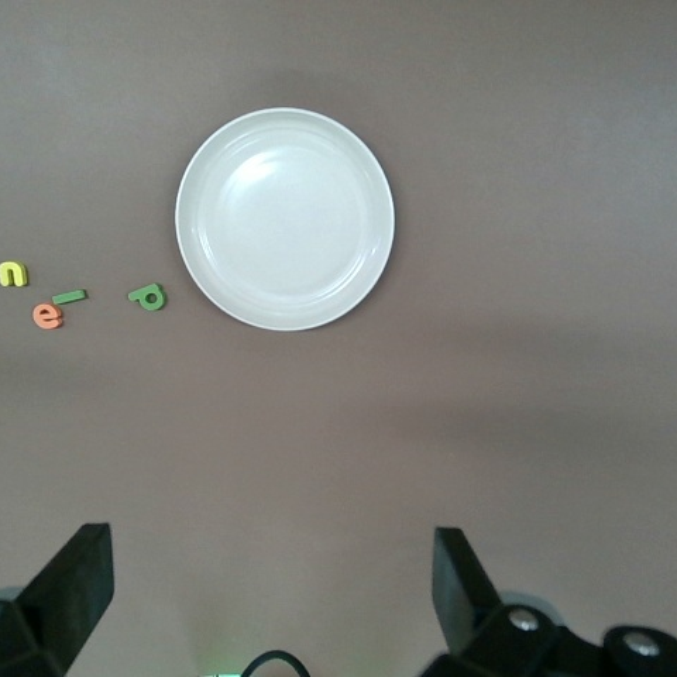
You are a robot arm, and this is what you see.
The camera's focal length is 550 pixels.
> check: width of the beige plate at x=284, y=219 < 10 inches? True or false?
True.
